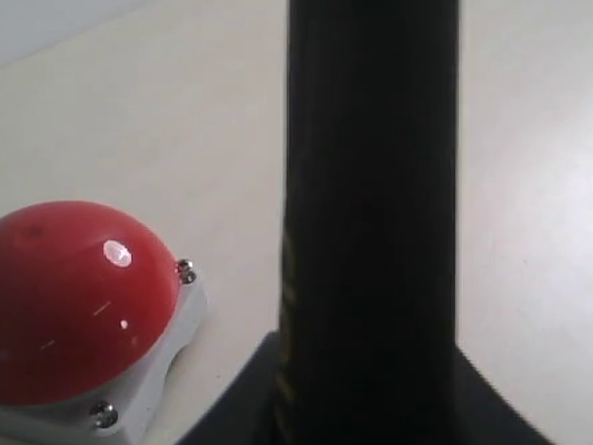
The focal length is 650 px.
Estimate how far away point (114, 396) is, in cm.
24.3
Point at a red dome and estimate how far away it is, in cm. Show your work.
Location: (53, 298)
Opposite edges: (56, 202), (56, 401)
Apparent size = 401 - 202 = 199 px
Physical size: about 7.3 cm
Depth = focal length * physical size / apparent size = 650 * 7.3 / 199 = 23.8 cm
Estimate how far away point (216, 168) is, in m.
0.394
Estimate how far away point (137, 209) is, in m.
0.361
